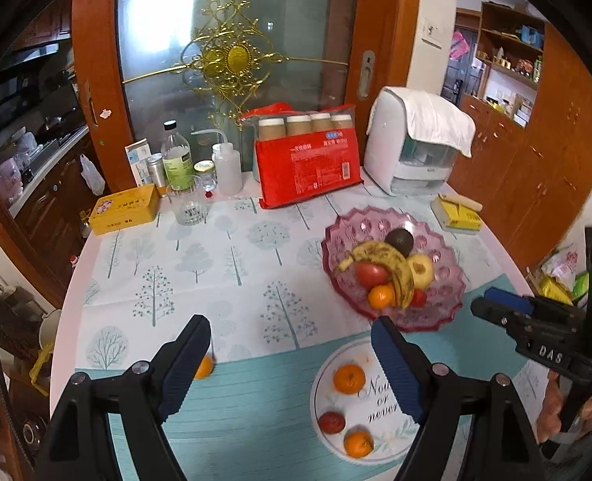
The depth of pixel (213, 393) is 27.7 centimeters.
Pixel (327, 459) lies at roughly 22.1 centimeters from the camera.
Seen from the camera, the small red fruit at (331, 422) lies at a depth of 24.1 centimeters.
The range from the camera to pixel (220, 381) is 29.1 centimeters.
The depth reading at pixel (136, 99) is 44.9 centimeters.
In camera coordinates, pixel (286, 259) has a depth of 45.9 centimeters.
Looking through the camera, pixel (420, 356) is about 7.5 centimeters away.
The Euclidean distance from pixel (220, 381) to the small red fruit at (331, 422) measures 16.5 centimeters.
